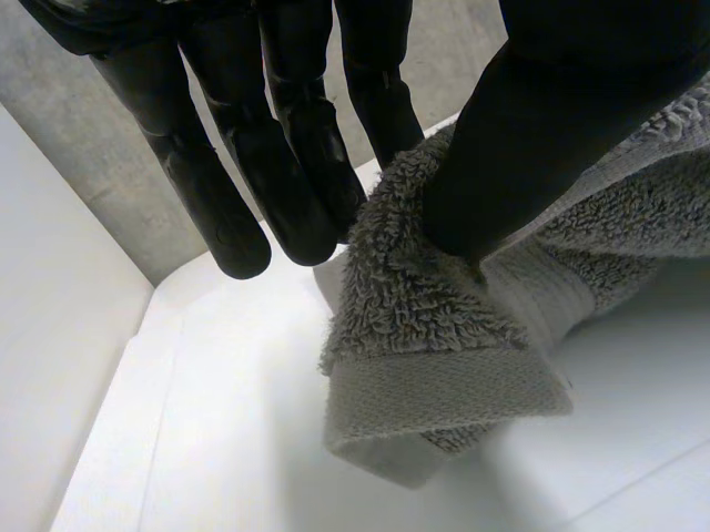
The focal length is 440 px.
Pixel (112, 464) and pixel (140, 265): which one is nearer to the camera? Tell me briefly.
Pixel (112, 464) is closest.
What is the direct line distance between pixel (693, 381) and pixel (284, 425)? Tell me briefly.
The distance is about 0.197 m.
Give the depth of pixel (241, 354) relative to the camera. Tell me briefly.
It's 0.337 m away.
